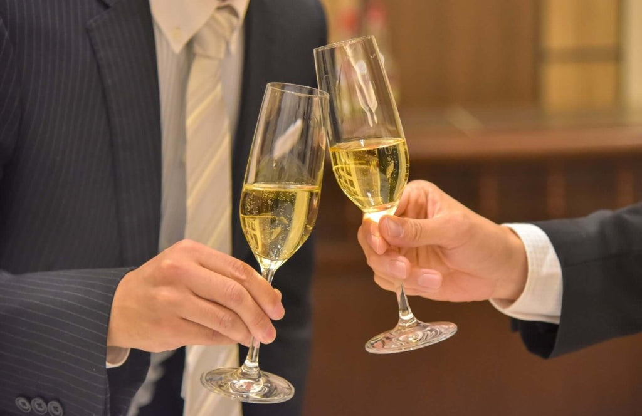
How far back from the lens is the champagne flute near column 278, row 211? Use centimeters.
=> ~74cm
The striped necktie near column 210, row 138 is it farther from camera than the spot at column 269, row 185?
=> yes
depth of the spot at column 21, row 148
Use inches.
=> ~34in
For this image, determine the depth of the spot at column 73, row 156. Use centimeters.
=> ~88cm
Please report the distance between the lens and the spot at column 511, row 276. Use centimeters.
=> ~92cm
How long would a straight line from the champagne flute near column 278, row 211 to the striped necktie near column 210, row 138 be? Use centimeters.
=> ~20cm
